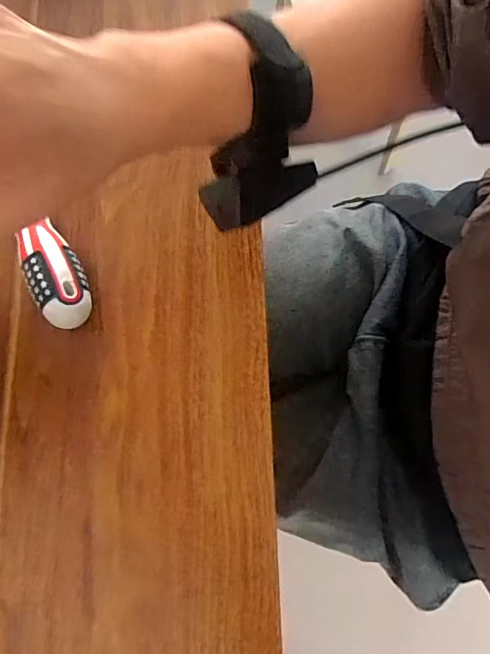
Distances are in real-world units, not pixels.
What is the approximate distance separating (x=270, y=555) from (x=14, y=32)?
303 mm

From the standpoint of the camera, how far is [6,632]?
312mm

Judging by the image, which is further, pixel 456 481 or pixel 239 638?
pixel 456 481

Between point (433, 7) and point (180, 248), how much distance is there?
8.21 inches

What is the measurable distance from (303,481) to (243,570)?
12.2 centimetres

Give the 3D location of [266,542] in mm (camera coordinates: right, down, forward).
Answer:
(13, 131, 320)

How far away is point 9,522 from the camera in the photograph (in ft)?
1.057

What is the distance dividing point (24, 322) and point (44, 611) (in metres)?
0.178

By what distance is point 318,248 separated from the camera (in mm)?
425

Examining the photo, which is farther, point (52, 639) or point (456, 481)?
point (456, 481)

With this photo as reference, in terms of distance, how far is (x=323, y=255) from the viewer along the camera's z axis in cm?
41.9

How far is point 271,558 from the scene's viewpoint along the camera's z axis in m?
0.320

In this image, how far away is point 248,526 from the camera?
321 mm

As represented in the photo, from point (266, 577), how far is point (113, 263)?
0.741 ft

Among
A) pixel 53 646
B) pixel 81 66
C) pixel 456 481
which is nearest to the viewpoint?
pixel 81 66

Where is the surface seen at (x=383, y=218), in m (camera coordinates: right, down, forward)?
(0.123, -0.098, 0.436)

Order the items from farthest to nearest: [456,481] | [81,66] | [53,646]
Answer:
[456,481] > [53,646] > [81,66]

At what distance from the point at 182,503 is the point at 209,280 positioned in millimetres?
145

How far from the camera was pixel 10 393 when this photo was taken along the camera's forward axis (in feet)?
1.089

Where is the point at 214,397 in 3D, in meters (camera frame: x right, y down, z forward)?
(-0.021, 0.045, 0.332)

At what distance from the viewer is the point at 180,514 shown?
321 millimetres

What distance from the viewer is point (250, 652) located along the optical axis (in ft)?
1.018

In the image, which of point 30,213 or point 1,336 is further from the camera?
point 1,336
